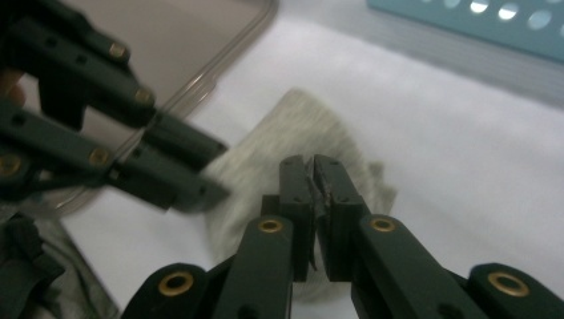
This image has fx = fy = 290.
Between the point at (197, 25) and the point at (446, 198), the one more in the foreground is the point at (446, 198).
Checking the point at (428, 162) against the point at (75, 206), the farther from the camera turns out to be the point at (75, 206).
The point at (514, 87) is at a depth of 16.0 cm.
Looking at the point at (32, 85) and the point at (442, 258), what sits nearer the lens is the point at (442, 258).
